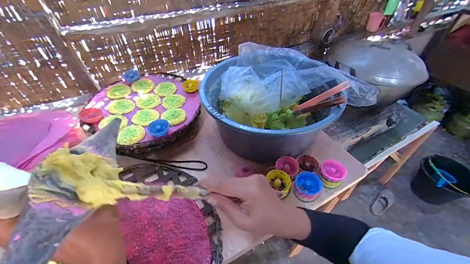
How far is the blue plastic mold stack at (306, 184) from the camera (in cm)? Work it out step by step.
Edges: (308, 171), (308, 201)
Physical size ~ 7.9 cm
Apparent size = 201 - 171 = 30 px
Focal length ~ 200 px
Depth = focal length * physical size / apparent size = 200 * 7.9 / 30 = 52.7 cm
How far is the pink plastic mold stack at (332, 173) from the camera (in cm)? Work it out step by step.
Edges: (332, 159), (332, 188)
Physical size ~ 7.9 cm
Apparent size = 188 - 159 = 29 px
Depth = focal length * physical size / apparent size = 200 * 7.9 / 29 = 54.5 cm
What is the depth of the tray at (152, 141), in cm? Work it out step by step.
Edges: (84, 132), (198, 100)
Physical size ~ 41.9 cm
Apparent size = sqrt((198 - 84)**2 + (132 - 100)**2) = 118 px
Depth = focal length * physical size / apparent size = 200 * 41.9 / 118 = 71.0 cm
